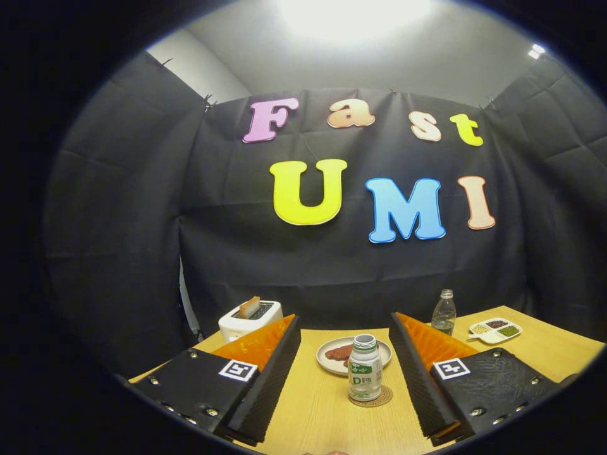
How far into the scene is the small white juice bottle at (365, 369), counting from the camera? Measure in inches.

8.8 in

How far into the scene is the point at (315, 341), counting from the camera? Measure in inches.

21.5 in

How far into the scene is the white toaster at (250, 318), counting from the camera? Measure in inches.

17.7 in

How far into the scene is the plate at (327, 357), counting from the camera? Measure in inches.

17.4 in

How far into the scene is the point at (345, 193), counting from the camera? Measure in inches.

31.8 in

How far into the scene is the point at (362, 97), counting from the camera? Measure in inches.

36.6 in

